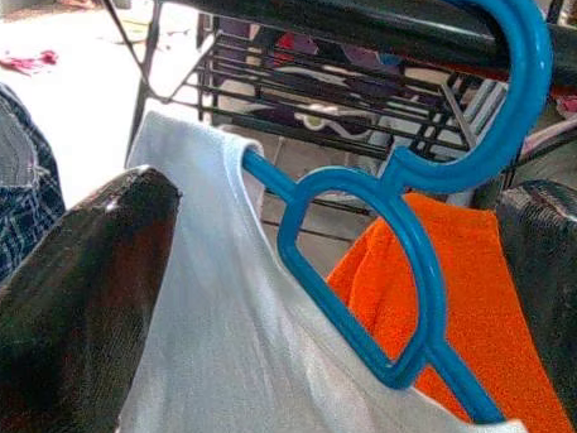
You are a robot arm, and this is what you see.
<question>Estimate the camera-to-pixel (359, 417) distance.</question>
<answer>21.3cm.</answer>
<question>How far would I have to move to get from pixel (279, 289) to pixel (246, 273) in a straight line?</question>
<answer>1.6cm.</answer>
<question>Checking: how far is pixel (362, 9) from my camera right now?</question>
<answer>15.1cm.</answer>
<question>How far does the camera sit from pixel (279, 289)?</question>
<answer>22.7cm.</answer>
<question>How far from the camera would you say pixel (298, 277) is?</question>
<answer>21.4cm.</answer>
